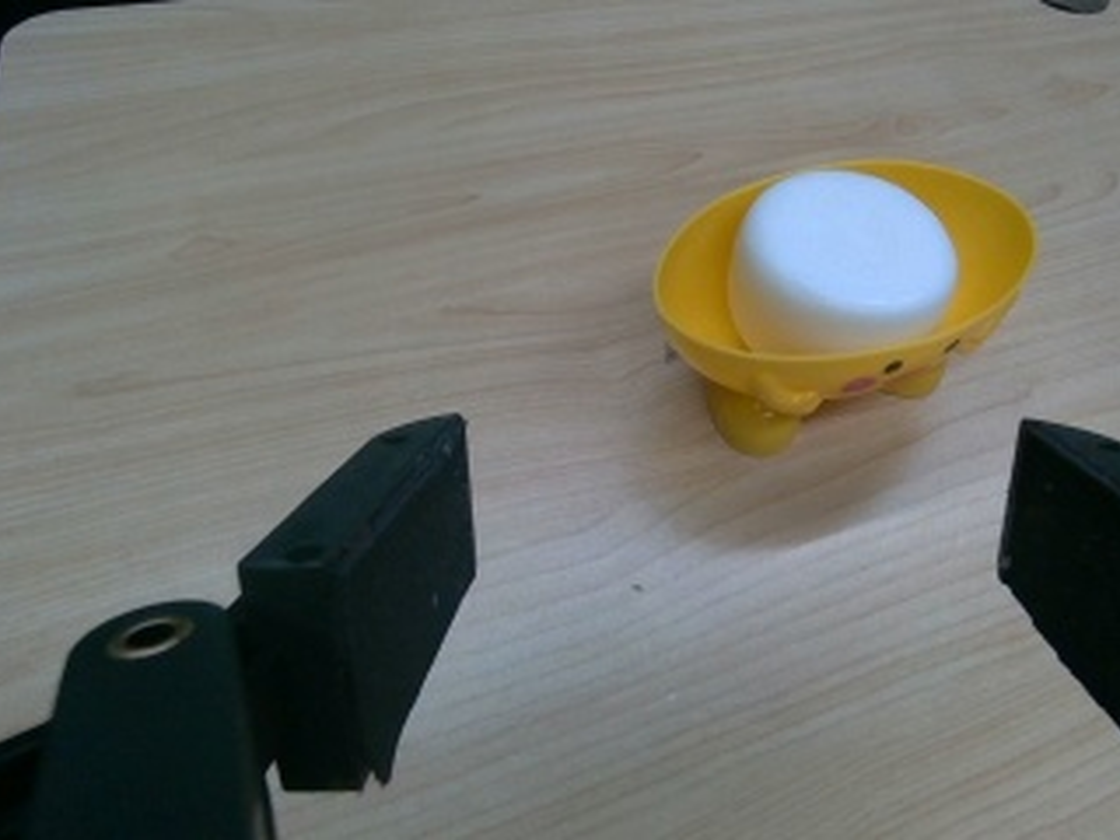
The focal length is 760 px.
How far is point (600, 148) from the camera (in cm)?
33.0
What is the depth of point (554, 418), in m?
0.249
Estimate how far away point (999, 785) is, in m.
0.197
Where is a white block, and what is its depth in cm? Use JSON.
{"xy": [841, 264], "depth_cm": 20.9}
